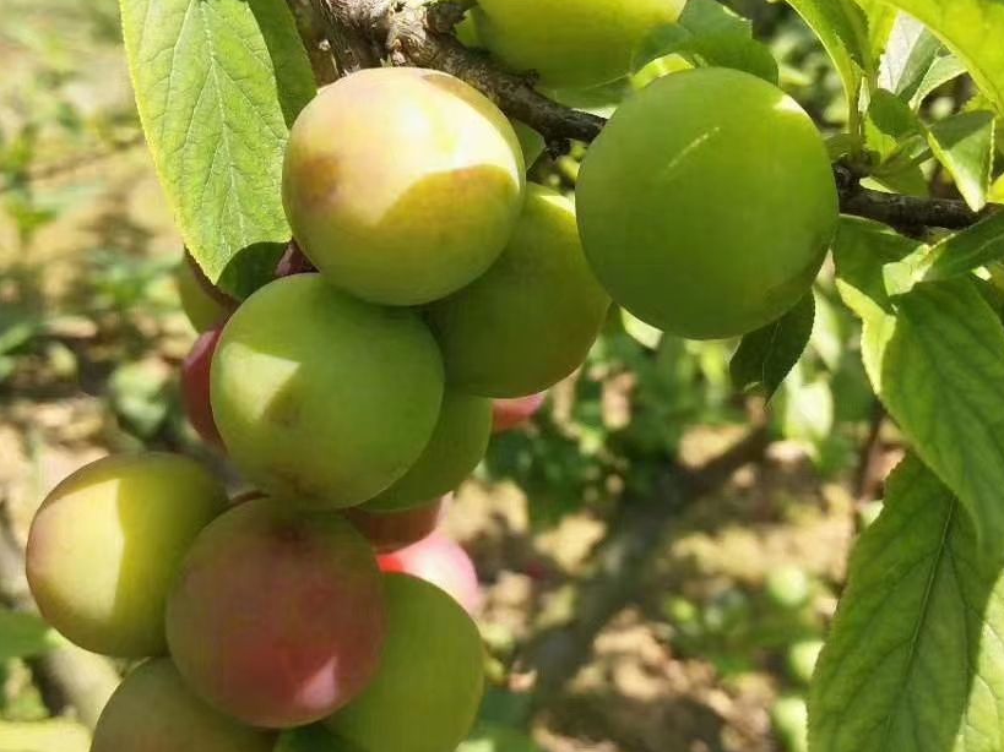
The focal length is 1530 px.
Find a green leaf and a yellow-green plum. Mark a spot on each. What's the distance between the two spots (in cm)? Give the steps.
Green leaf: at (918, 691), depth ≈ 24.0 cm
Yellow-green plum: at (706, 201), depth ≈ 22.7 cm
Gap across the image ≈ 8.4 cm
Depth gap = 24.0 − 22.7 = 1.3 cm
Straight-line distance = √(gap across the image² + depth gap²) = √(8.4² + 1.3²) = 8.5 cm
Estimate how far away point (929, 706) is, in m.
0.239
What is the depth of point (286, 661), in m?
0.273
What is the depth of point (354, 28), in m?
0.269
